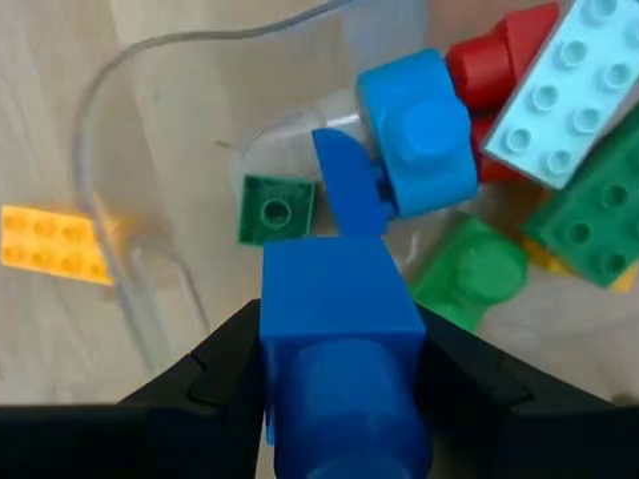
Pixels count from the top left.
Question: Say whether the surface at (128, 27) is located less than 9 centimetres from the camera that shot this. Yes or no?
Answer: no

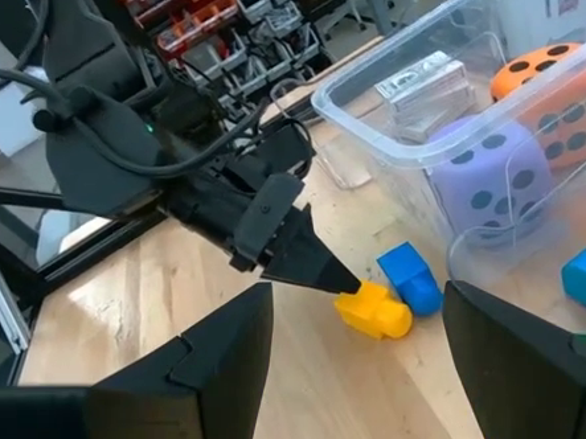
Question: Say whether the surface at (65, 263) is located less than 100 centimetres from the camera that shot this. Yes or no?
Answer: yes

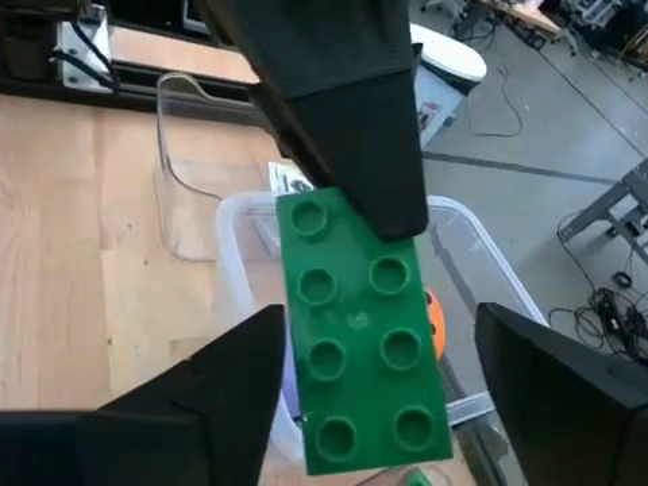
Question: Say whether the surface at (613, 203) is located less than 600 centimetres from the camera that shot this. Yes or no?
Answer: yes

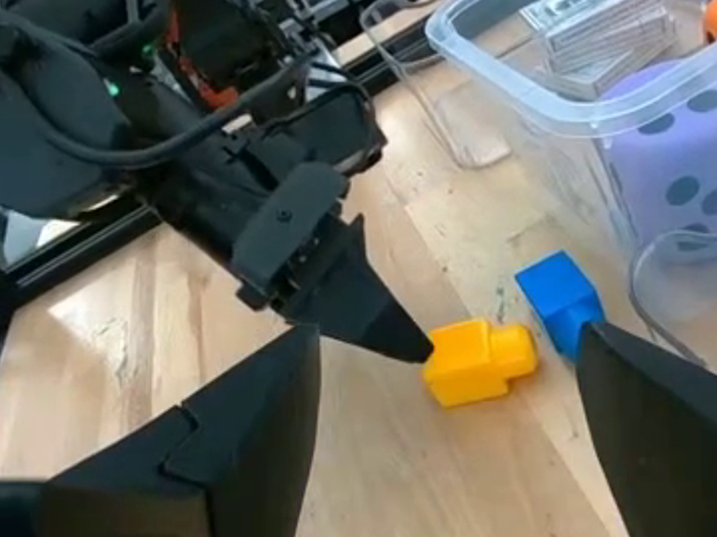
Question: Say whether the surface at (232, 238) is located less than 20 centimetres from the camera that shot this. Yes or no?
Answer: no

